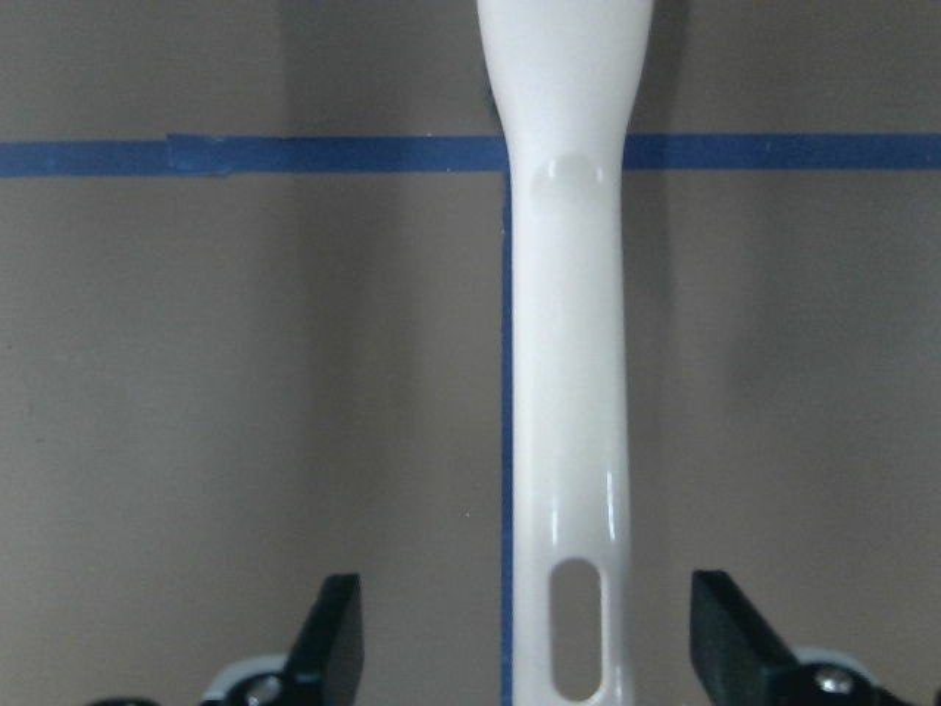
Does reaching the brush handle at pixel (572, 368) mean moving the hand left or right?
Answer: right
